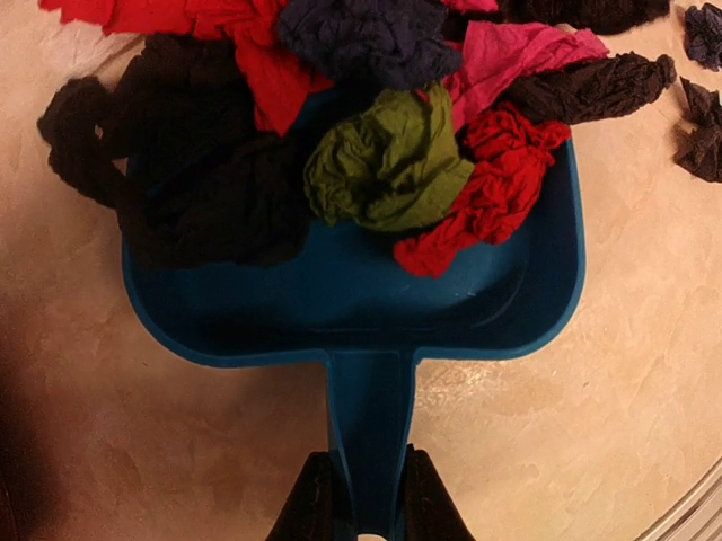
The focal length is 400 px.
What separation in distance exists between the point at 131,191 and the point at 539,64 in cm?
10.3

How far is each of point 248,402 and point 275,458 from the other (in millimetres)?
19

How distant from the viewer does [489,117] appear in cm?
8.9

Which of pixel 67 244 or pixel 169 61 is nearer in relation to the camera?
pixel 169 61

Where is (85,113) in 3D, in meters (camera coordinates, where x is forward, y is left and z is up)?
(0.081, 0.073, 0.041)

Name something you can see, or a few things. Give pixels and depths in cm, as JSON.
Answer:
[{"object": "blue dustpan", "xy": [372, 306], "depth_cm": 10.8}]

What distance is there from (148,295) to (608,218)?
14.3 cm

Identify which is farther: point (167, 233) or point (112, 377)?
point (112, 377)

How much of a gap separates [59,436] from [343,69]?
0.465 feet

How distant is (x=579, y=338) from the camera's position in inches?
4.64

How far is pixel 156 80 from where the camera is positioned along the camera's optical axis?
0.257ft

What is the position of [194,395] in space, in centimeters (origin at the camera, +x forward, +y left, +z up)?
(10.5, 4.9, -3.6)

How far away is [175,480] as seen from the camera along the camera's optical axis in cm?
10.4

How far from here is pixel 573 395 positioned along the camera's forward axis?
0.387 feet

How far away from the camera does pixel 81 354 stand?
0.331 ft

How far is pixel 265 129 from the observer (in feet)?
0.28

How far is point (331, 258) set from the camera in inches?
4.18

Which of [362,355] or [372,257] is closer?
[362,355]
